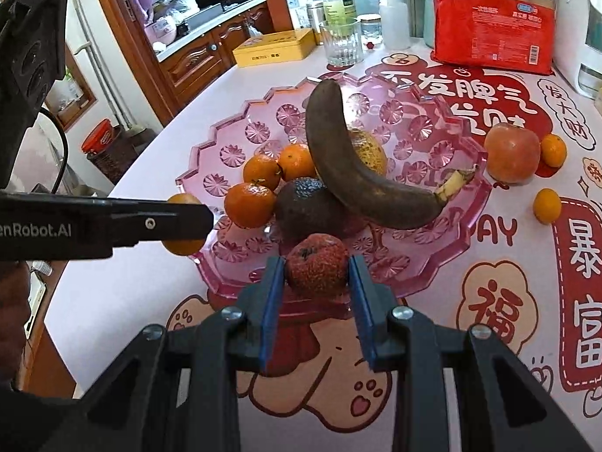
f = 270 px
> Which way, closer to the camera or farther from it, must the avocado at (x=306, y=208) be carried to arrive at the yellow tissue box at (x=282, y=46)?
farther
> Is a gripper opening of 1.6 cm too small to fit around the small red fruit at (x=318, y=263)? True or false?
true
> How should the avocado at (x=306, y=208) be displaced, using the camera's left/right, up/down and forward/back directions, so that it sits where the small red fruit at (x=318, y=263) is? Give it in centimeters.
0.8 cm right, 1.8 cm down, 9.1 cm back
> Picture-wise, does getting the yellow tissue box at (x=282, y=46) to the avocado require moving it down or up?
down
